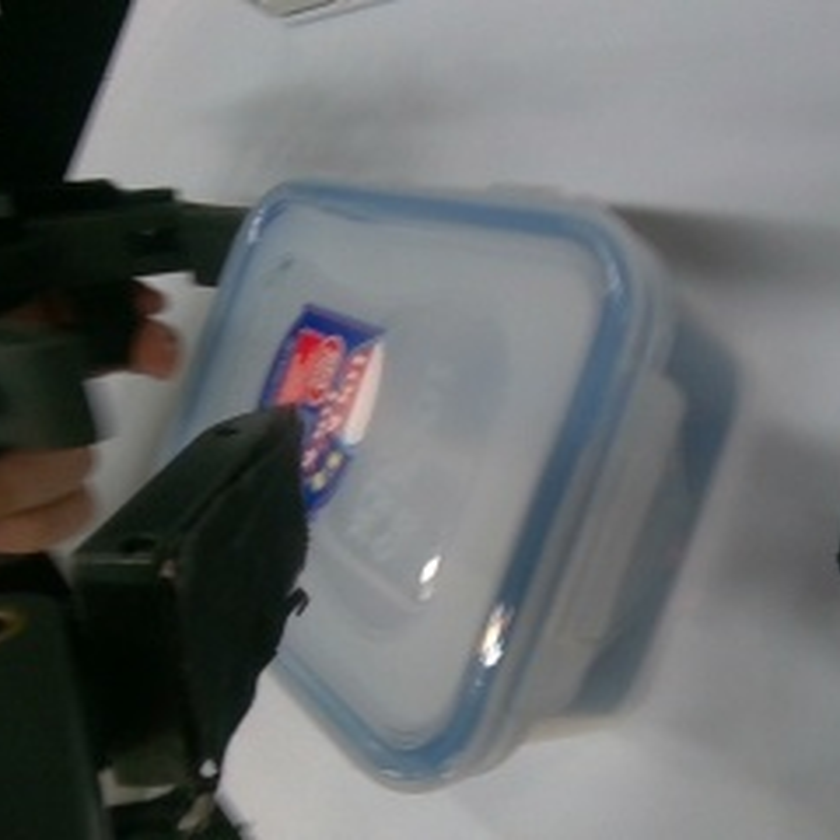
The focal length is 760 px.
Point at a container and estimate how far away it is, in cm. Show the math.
Location: (453, 320)
Endpoints: (407, 785), (440, 194)
Size in pixels = √((440 - 407)² + (785 - 194)²) = 592 px
True size ≈ 9.7 cm
Depth = focal length × true size / size in pixels = 760 × 9.7 / 592 = 12.5 cm
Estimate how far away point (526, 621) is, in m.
0.105
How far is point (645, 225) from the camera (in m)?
0.168
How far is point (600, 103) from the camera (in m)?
0.187
